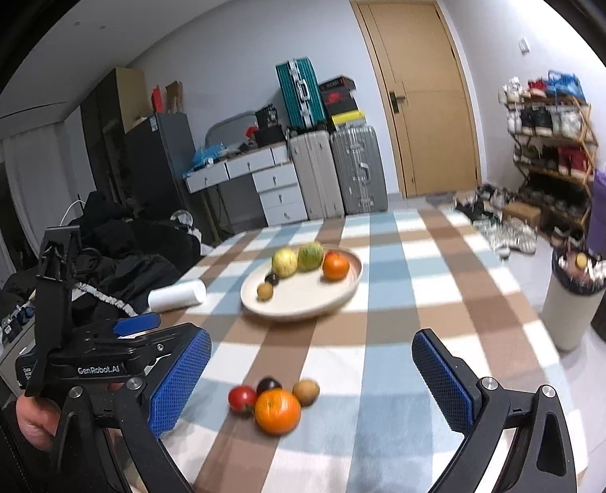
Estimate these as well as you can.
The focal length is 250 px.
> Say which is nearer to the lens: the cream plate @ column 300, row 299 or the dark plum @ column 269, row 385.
The dark plum.
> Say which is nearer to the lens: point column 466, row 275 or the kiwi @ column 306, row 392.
The kiwi @ column 306, row 392.
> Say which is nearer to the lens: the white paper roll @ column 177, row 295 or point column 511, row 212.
The white paper roll @ column 177, row 295.
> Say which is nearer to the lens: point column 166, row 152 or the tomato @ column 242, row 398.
The tomato @ column 242, row 398.
